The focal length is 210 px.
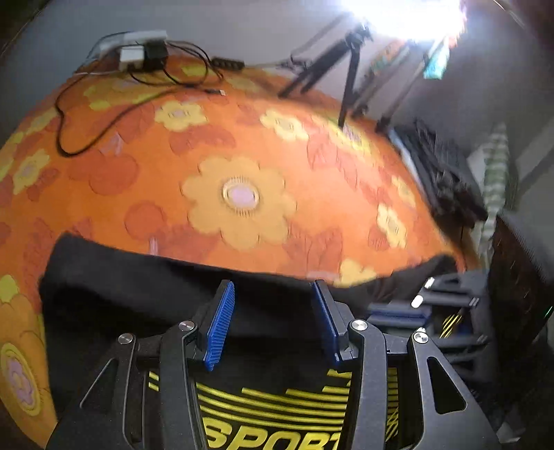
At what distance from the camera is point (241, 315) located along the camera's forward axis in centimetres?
12.6

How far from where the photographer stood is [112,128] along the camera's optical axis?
0.166m

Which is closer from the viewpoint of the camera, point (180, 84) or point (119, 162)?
point (119, 162)

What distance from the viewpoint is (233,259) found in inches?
6.07

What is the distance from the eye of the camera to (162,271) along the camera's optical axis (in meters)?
0.116

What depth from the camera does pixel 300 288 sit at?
143mm

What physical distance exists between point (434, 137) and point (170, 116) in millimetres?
518

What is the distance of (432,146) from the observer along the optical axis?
351mm

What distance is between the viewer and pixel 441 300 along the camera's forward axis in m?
0.126

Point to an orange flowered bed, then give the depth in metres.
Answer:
(242, 166), 0.203 metres

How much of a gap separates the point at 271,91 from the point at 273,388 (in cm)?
41.1

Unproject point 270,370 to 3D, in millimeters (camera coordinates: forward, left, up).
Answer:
(115, 1, -91)

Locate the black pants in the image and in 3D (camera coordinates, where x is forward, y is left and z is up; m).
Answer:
(139, 298), at (0.102, 0.078, -0.041)

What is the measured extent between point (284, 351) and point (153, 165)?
18.5cm

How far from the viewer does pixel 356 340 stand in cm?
6.3

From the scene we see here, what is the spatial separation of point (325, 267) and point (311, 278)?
0.72 inches

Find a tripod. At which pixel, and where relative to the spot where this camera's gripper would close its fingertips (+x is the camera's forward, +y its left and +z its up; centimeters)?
[350, 69], offset (13.3, -12.9, 30.1)

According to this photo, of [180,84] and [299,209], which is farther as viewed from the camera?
[180,84]

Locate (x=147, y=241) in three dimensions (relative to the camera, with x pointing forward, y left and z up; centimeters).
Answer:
(13.4, 9.0, -0.9)
